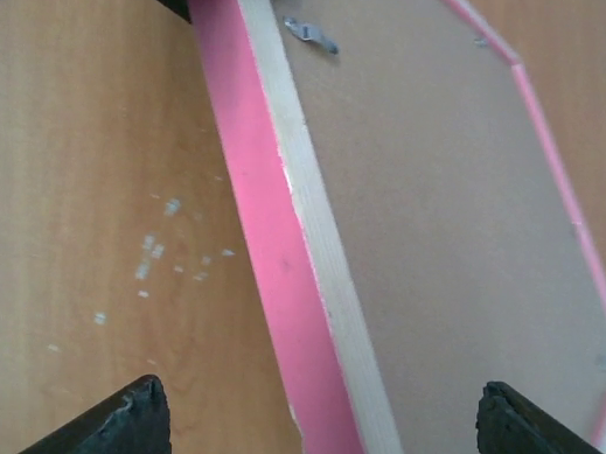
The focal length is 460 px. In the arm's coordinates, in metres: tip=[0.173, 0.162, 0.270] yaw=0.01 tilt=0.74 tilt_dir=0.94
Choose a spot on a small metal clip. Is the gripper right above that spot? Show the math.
Small metal clip: pixel (308, 32)
Spot straight below the gripper: (155, 313)
Offset right in the image ≈ 0.020 m
Offset up in the image ≈ 0.110 m
Image right, in the arm's axes = (cos(yaw), sin(yaw)) = (cos(0.01), sin(0.01)) = (1.000, 0.010)
Image up, in the arm's axes = (-sin(yaw), cos(yaw)) = (-0.010, 1.000)
Move = offset right × image right + offset up × image up = 0.020 × (1.000, 0.010) + 0.110 × (-0.010, 1.000) = (0.019, 0.110) m
New position = tip + move = (0.173, 0.162) + (0.019, 0.110) = (0.192, 0.272) m
Distance to move = √(0.019² + 0.110²) = 0.112 m
Lined up (within 0.02 m)? 0.112 ≥ 0.02, so no
